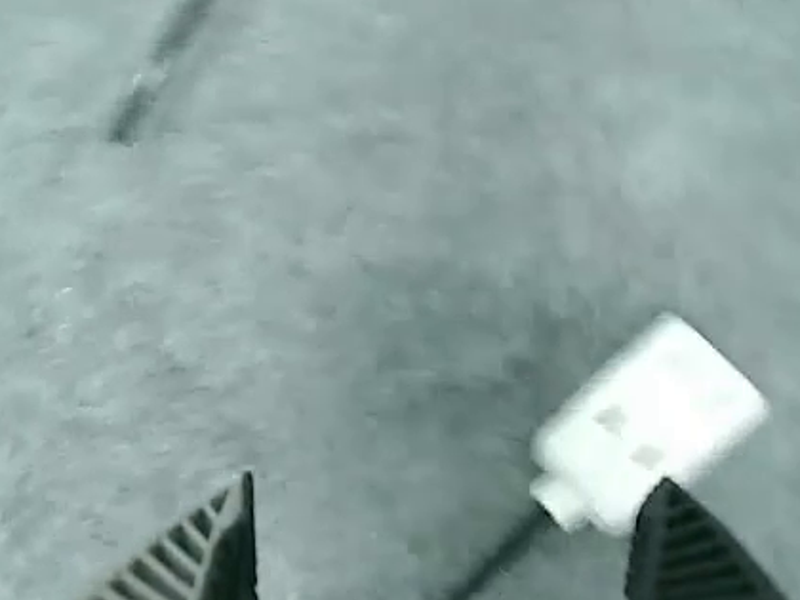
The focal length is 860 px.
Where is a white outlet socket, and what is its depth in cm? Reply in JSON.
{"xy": [665, 410], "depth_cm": 21.0}
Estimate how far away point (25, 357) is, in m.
0.27
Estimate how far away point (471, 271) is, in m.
0.25
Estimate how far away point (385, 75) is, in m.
0.27
